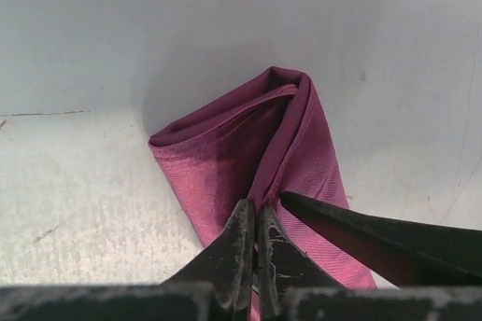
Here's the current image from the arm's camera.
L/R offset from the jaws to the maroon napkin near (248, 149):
left 0.2 inches
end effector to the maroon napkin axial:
1.6 inches
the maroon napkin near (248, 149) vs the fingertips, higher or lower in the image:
higher
